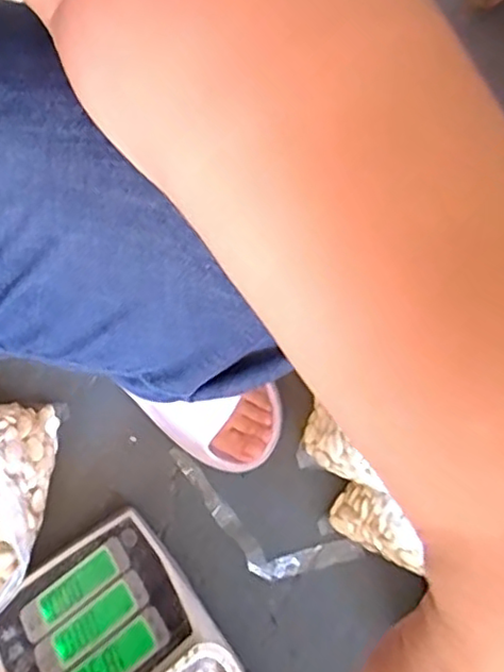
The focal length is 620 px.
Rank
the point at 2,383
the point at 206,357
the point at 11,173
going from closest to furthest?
the point at 11,173 < the point at 206,357 < the point at 2,383

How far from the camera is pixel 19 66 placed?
226mm

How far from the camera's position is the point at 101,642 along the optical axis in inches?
20.63

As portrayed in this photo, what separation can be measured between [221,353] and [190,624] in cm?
35.1

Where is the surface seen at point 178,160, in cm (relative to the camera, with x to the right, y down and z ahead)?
(-2.0, -4.8, 16.2)

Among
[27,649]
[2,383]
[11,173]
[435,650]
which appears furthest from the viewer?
[2,383]

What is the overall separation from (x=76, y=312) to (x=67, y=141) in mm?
69

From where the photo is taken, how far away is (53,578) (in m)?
0.559

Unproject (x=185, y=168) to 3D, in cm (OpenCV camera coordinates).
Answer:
(-1.8, -4.5, 16.2)

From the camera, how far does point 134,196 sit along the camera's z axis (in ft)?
0.674

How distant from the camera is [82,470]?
61.0cm

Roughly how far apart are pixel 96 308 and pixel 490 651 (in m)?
0.172

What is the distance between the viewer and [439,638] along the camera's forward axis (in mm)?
115

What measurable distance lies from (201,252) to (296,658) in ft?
1.667

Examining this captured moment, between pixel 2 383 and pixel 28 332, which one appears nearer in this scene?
pixel 28 332

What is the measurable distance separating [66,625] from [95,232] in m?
0.430

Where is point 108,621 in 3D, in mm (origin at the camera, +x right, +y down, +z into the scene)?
(-119, 225, 532)

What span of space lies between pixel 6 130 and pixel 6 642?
464 millimetres

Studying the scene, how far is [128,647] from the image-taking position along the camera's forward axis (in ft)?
1.712

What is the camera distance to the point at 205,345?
0.798 feet

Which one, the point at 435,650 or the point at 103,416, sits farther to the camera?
the point at 103,416

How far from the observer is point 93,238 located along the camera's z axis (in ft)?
0.712

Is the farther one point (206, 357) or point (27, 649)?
point (27, 649)
